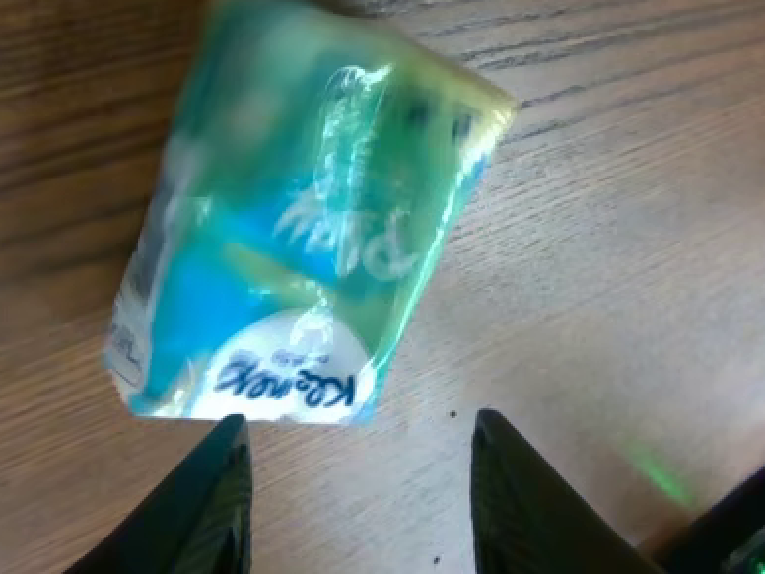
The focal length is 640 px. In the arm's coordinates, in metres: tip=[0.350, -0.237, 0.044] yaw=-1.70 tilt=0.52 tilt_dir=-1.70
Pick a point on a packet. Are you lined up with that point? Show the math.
Packet: at (336, 131)
Where the gripper would land: (321, 393)
Gap right in the picture ≈ 0.004 m
Gap up in the picture ≈ 0.044 m
Picture right, in the arm's axes = (cos(yaw), sin(yaw)) = (cos(-1.70), sin(-1.70)) = (-0.129, -0.992)
Picture up, in the arm's axes = (-sin(yaw), cos(yaw)) = (0.992, -0.129)
Move = gap right × picture right + gap up × picture up = 0.004 × (-0.129, -0.992) + 0.044 × (0.992, -0.129) = (0.043, -0.010) m
Target = tip + move = (0.350, -0.237) + (0.043, -0.010) = (0.393, -0.247) m
Distance to move = √(0.043² + (-0.010)²) = 0.044 m
Lined up (within 0.02 m)? 0.044 ≥ 0.02, so no
